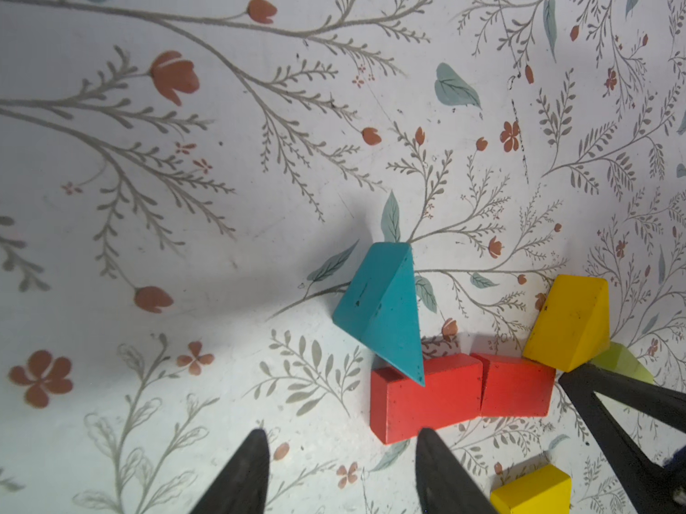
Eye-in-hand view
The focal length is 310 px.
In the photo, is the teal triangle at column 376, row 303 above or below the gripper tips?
Above
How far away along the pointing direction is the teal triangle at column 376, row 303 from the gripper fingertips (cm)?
~3.8 centimetres
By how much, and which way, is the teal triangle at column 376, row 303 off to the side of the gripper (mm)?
Right by 11 millimetres
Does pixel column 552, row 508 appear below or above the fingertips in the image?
Below
